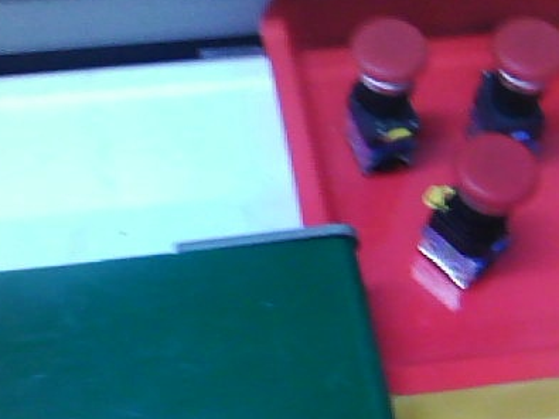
Question: If the camera pans left, will the red button located at <498, 170> drift toward the middle of the frame?
1) yes
2) no
Answer: 2

Question: Reading the photo left to right like a line of English text, do you come to the red button located at <498, 170> before or after the photo's centre?
1) after
2) before
Answer: 1

